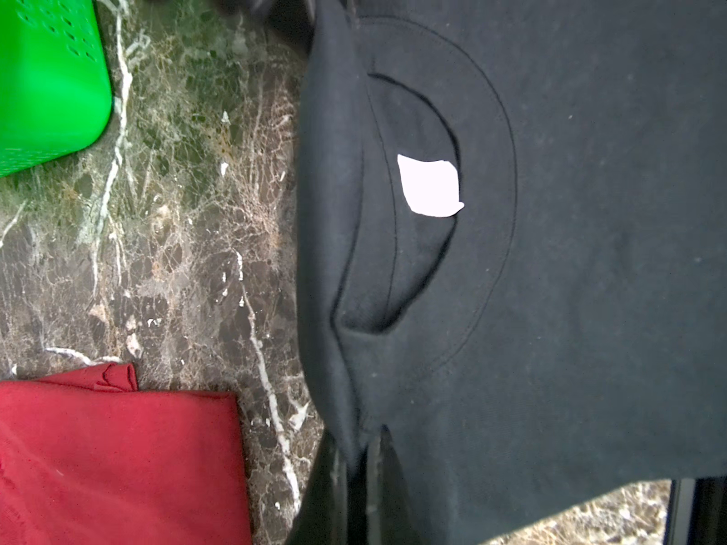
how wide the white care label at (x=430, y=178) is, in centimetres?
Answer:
2.8 centimetres
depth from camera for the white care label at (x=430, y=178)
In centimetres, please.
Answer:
15.5 centimetres
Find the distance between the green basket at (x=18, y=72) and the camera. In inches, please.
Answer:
6.2 inches
